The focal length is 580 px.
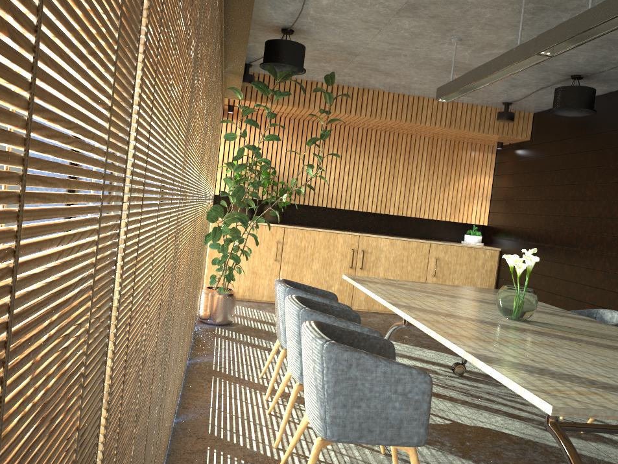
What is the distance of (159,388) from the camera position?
237 cm

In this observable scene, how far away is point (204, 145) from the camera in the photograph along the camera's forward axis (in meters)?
4.04

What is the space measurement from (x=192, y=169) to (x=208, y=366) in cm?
289

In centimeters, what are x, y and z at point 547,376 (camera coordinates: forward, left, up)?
(268, -111, -67)

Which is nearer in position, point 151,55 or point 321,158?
point 151,55

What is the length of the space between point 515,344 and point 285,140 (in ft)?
22.9

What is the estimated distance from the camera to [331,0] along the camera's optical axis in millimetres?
5252

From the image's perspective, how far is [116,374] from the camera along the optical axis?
1170 mm

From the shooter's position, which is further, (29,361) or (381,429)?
(381,429)

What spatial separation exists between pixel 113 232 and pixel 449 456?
141 inches

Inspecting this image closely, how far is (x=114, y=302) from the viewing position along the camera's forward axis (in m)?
1.09

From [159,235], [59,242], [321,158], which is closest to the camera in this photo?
[59,242]

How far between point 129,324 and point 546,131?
8.65 metres

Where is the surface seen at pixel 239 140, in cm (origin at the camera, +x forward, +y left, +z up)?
(984, 119, 157)

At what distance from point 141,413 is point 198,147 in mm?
1952

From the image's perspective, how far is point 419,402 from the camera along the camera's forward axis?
9.54ft

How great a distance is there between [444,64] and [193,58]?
5.32 metres

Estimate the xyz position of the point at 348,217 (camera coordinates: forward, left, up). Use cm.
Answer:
(1019, -70, 25)

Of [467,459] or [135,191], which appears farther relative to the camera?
[467,459]

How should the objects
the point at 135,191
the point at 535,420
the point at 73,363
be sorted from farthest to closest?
the point at 535,420 > the point at 135,191 > the point at 73,363

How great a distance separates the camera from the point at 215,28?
3.81 meters

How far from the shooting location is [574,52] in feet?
19.5

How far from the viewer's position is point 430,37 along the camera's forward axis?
19.6ft
